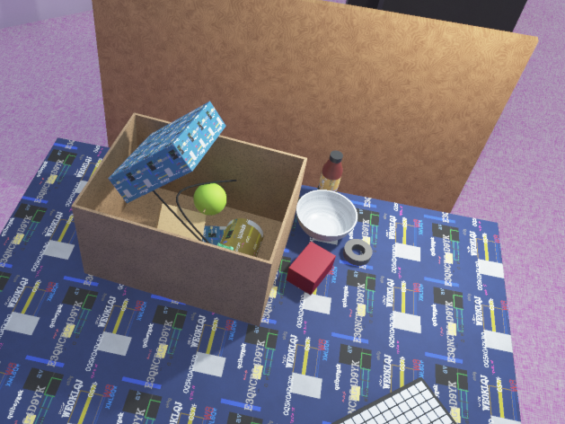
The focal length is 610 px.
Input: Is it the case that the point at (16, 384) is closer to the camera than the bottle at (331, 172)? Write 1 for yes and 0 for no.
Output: 1
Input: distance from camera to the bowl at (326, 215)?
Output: Roughly 150 centimetres from the viewpoint.
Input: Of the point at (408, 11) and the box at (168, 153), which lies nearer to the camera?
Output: That would be the box at (168, 153).
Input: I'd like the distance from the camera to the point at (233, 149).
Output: The depth is 134 centimetres.
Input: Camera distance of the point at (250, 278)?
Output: 117 centimetres from the camera.
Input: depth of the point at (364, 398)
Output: It's roughly 121 centimetres from the lens.
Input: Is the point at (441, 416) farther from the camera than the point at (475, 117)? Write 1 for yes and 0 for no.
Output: 0
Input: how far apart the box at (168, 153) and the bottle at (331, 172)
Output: The distance is about 48 centimetres.
